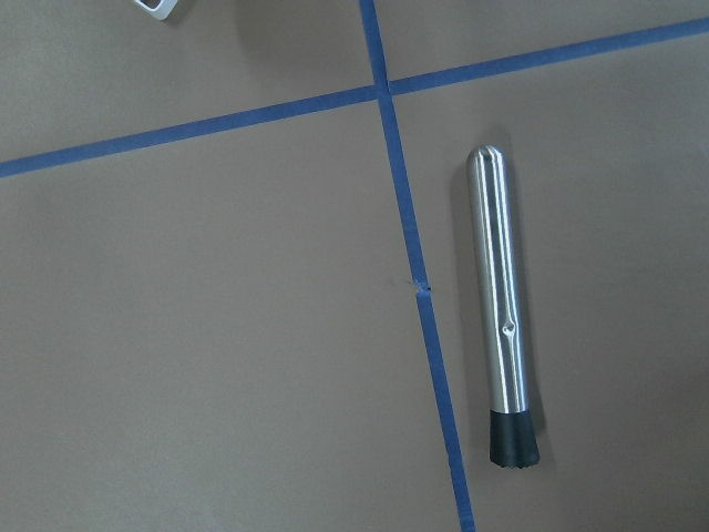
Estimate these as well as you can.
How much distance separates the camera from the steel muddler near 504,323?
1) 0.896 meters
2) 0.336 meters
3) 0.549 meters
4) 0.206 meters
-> 2)
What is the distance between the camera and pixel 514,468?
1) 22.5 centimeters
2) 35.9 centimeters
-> 2)
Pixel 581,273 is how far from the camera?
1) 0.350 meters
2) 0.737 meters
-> 1)
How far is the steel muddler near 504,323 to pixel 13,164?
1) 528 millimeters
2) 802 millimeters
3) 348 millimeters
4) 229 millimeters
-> 3)
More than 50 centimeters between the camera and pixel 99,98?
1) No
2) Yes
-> 1)
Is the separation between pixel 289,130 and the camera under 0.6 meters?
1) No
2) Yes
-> 2)
